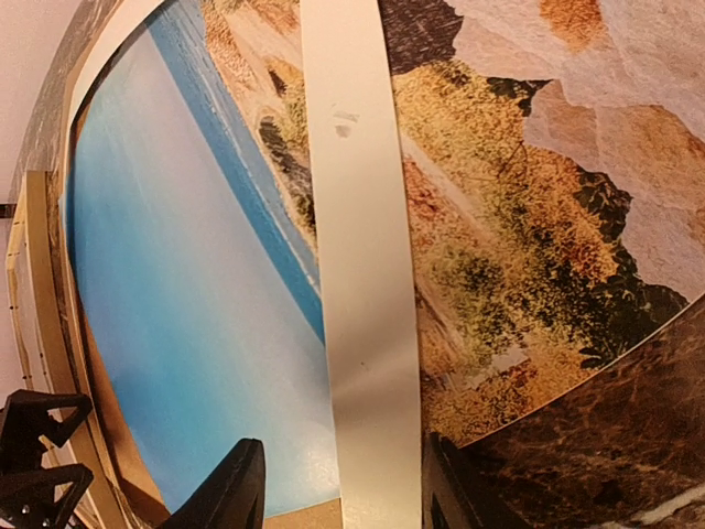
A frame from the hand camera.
pixel x=307, y=161 camera range - 111mm
pixel x=78, y=299 camera distance - 258mm
pixel x=605, y=172 depth (from camera) - 67mm
3D dist pixel x=123, y=191 to pixel x=307, y=161 - 139mm
camera proximity pixel x=123, y=191 vs pixel x=475, y=428 - pixel x=475, y=428
distance camera to pixel x=61, y=205 - 279mm
pixel x=31, y=274 depth estimate - 297mm
